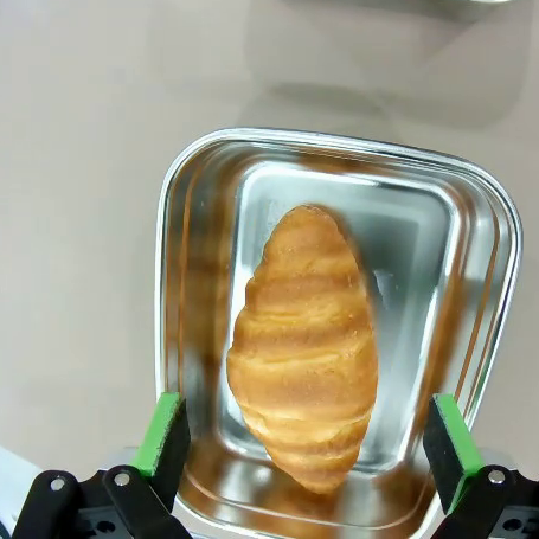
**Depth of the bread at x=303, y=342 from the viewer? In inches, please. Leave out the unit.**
6.6

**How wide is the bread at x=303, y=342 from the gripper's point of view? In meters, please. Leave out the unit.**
0.064

